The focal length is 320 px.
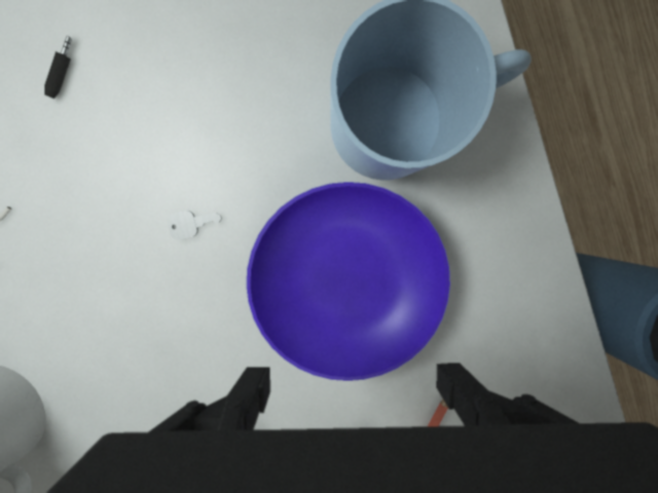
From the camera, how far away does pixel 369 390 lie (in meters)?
0.27

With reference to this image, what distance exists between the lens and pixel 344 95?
240 millimetres

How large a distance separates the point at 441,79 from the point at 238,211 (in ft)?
0.58

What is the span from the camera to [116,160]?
0.823 feet

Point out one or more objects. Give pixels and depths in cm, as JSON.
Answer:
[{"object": "mug", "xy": [413, 86], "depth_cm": 23.9}, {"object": "plug", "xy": [58, 71], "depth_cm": 23.5}, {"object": "bowl", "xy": [348, 281], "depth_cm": 25.8}]

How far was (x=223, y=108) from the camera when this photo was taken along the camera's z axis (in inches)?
9.67

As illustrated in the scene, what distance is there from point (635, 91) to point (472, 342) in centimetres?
110.8

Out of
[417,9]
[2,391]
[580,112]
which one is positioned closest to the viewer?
[417,9]

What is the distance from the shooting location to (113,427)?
27.9 centimetres

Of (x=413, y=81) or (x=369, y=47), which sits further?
(x=413, y=81)

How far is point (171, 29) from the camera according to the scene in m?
0.24

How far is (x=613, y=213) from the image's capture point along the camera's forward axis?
37.25 inches

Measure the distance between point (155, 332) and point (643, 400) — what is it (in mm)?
1432

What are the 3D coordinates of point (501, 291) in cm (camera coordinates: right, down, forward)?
(14.1, 3.7, 26.3)

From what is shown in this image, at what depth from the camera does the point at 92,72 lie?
0.24 metres

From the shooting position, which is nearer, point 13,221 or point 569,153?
point 13,221

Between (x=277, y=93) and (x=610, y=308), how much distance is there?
0.33 m

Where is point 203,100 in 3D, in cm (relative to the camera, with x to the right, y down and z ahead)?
(-9.6, -11.2, 24.5)
